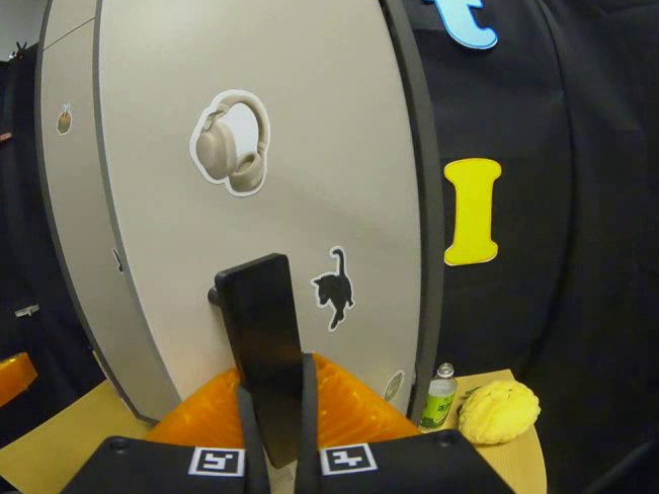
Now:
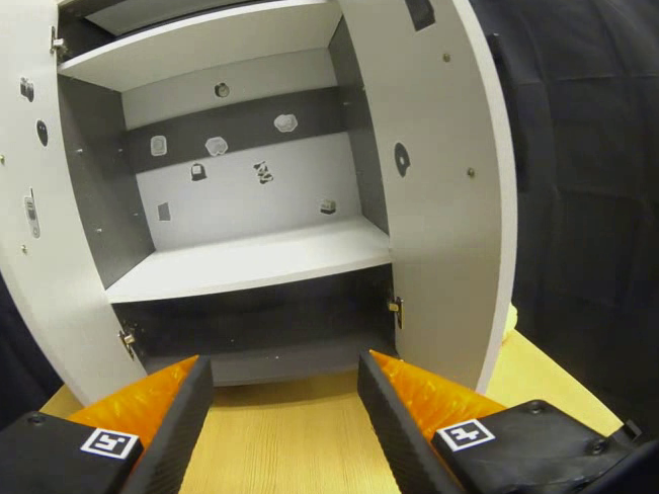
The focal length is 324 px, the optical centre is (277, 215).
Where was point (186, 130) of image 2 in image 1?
hidden
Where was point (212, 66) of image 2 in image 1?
hidden
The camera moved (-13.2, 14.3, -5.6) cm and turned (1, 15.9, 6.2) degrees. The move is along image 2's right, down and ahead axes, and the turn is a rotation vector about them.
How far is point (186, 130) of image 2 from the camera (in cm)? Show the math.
Match in image 1: hidden, so can't triangulate
Depth by eye ≈ 67.6 cm
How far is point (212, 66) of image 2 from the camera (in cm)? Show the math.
Match in image 1: hidden, so can't triangulate
Depth by eye ≈ 64.0 cm
